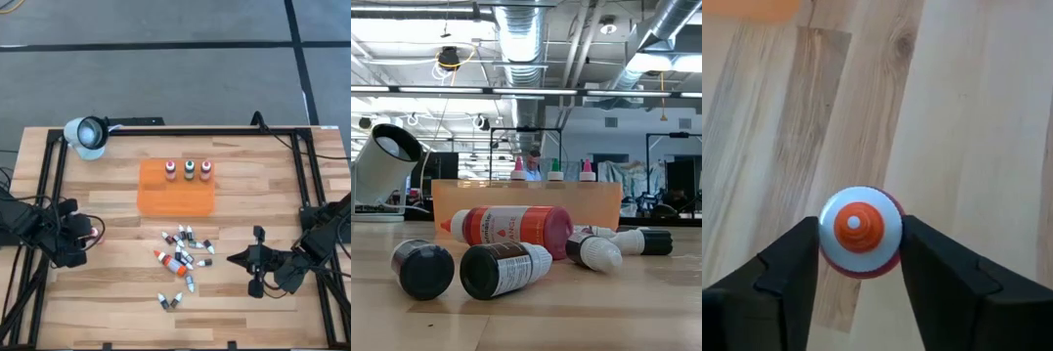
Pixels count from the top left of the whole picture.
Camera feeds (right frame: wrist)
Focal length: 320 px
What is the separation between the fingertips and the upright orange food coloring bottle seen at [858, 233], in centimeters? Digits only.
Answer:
1.2
